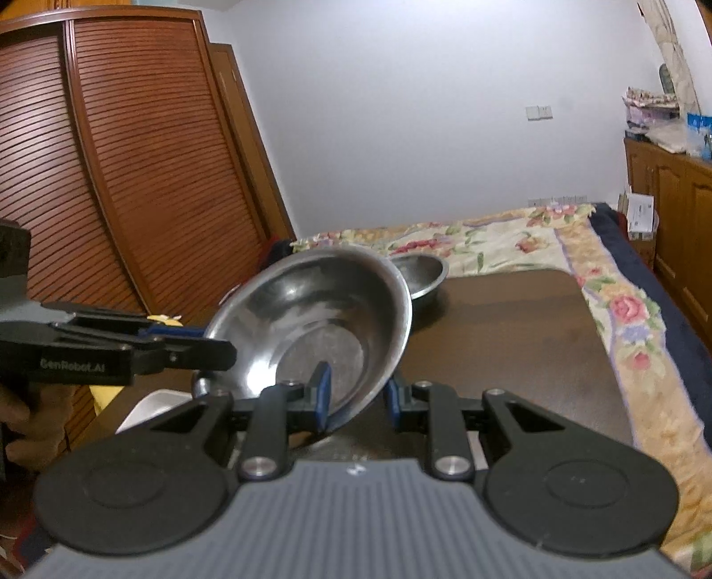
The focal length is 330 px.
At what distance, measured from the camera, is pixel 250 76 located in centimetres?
208.1

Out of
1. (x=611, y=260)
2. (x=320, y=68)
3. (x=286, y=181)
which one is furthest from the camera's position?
(x=286, y=181)

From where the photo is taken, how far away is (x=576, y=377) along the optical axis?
0.769ft

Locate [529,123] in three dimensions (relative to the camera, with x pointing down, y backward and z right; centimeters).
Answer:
(-105.5, -165.1, 106.4)

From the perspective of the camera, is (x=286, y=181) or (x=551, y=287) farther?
(x=286, y=181)

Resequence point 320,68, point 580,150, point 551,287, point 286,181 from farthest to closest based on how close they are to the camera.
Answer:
point 286,181, point 320,68, point 580,150, point 551,287

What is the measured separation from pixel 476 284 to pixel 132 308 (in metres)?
1.040

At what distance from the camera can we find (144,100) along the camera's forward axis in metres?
0.883

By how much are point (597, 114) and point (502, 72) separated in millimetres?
669

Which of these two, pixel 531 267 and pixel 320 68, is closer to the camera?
pixel 531 267

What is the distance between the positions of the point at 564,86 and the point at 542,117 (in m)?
0.274

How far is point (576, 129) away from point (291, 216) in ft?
7.343

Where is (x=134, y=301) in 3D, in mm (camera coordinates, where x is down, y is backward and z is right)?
(29, -923, -754)

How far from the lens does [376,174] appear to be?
219.4 cm

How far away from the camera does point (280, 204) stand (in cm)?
249.1

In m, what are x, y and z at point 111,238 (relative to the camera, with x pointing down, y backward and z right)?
(-0.178, -0.843, -0.806)

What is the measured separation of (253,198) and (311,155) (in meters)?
1.016

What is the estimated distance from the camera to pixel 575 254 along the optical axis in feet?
2.958

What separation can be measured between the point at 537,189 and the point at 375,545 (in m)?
2.258

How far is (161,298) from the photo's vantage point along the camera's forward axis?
1.000m

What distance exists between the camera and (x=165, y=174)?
1.020m

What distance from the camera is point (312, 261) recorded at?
18.8cm

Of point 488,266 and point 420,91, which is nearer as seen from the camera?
point 488,266
